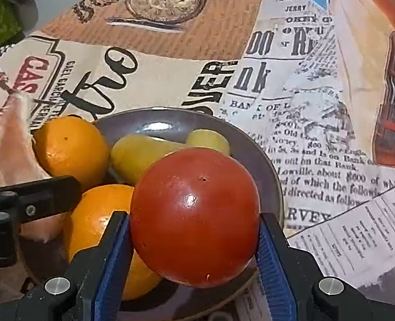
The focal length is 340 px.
When the plate at column 255, row 155 and point column 394, row 32 are compared by camera distance, the farther is point column 394, row 32.
The Euclidean distance from point column 384, row 121 to the plate at column 255, row 155 measures 5 inches.
Of the two, point column 384, row 121 and the tomato at column 195, row 216, the farther is point column 384, row 121.
In camera coordinates, point column 93, row 280 has a depth of 3 inches.
Point column 216, row 189 lies at roughly 4 inches from the camera.
Between point column 171, row 202 and point column 176, row 117, the lens is nearest to point column 171, row 202.
